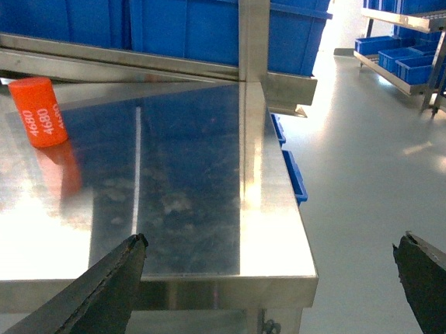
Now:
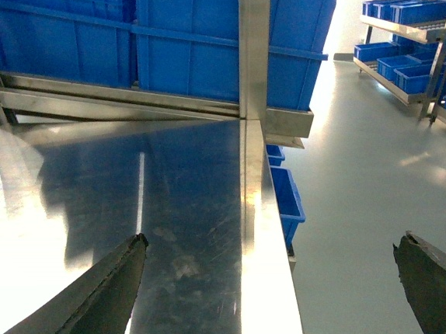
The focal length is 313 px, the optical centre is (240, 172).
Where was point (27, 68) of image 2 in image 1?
[13, 29]
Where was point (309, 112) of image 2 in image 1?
[312, 77]
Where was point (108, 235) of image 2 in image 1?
[89, 175]
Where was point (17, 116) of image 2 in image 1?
[1, 78]
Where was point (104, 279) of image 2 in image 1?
on the gripper
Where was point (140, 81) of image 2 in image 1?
[133, 42]
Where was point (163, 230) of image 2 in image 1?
[152, 171]
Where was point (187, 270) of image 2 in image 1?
[178, 206]
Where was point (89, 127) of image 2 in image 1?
[78, 88]
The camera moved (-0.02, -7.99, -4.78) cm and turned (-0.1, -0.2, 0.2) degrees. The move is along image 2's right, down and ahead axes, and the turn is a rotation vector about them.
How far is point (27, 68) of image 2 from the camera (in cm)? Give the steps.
Match in image 1: (13, 29)
Lens distortion: small
Corrected for the turn = (13, 29) rotated by (0.1, 0.2, -0.2) degrees = (14, 29)
Parallax in y = 29 − 68 = -39 px
Pixels from centre = 29 − 172 = -143 px
Depth = (focal length × move down − pixels from centre × move ahead) ÷ parallax = (313 × (-7.99) − (-143) × (-4.78)) ÷ (-39) = (-2500.87 − 683.54) ÷ (-39) = -3184.41 ÷ (-39) = 81.7 cm
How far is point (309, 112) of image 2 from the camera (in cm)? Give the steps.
Match in image 1: (312, 77)
Lens distortion: small
Corrected for the turn = (312, 77) rotated by (0.1, 0.2, -0.2) degrees = (313, 76)
Parallax in y = 76 − 112 = -36 px
Pixels from centre = 76 − 172 = -96 px
Depth = (focal length × move down − pixels from centre × move ahead) ÷ parallax = (313 × (-7.99) − (-96) × (-4.78)) ÷ (-36) = (-2500.87 − 458.88) ÷ (-36) = -2959.75 ÷ (-36) = 82.2 cm
